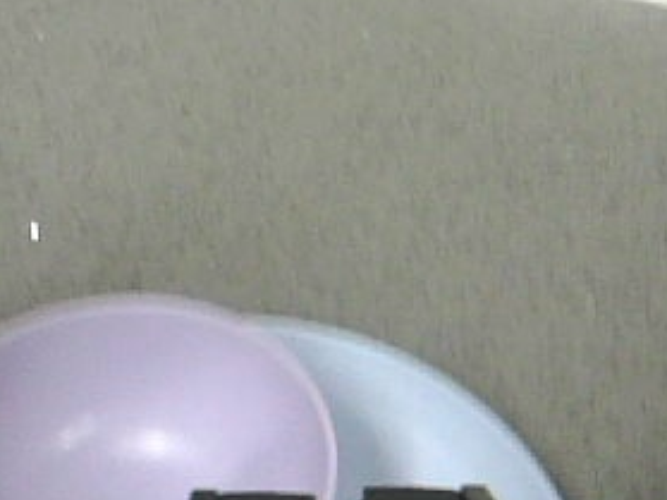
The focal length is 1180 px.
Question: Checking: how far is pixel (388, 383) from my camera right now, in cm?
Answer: 40.7 cm

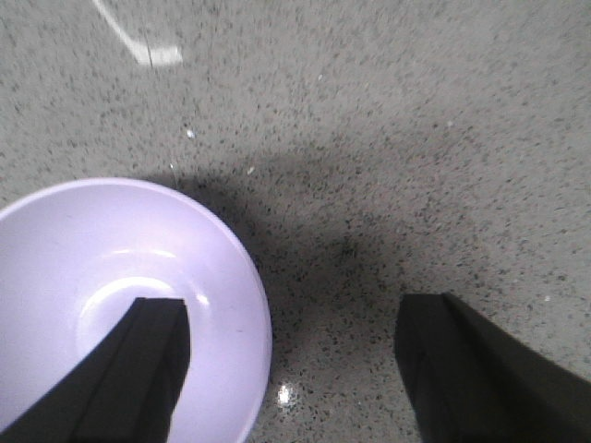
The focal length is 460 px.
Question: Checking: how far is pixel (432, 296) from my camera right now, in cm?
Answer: 10.8 cm

